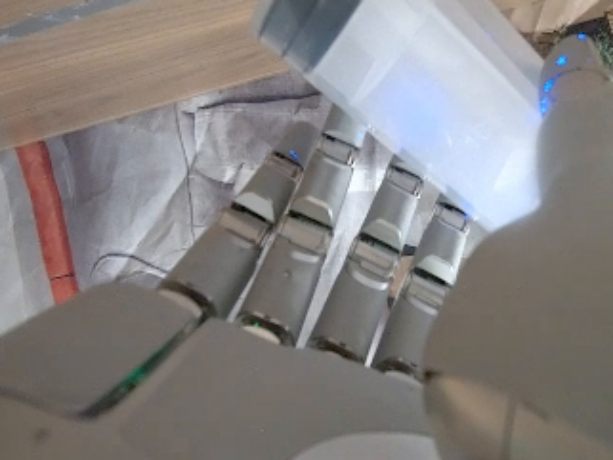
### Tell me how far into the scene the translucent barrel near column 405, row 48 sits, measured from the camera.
approx. 10.7 cm

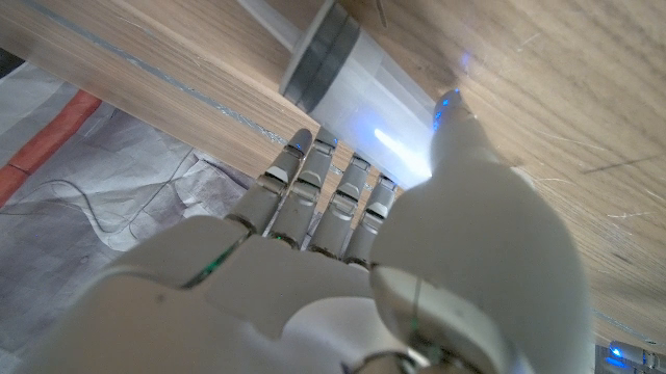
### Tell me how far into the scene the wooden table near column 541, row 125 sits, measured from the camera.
approx. 12.8 cm

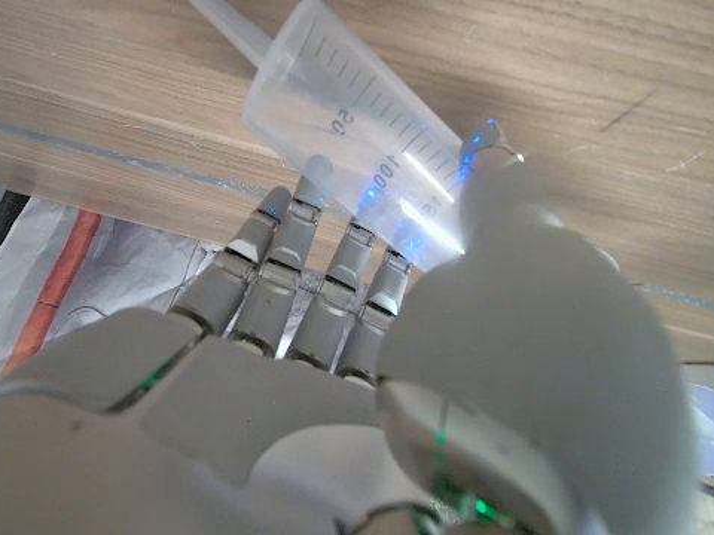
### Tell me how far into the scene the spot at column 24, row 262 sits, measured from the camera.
approx. 53.6 cm

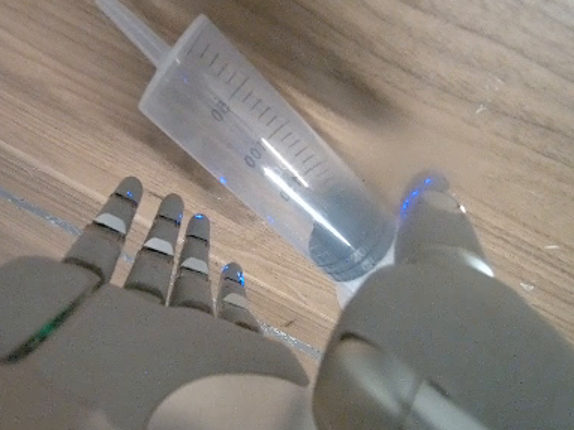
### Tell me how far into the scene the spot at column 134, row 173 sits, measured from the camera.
approx. 23.8 cm

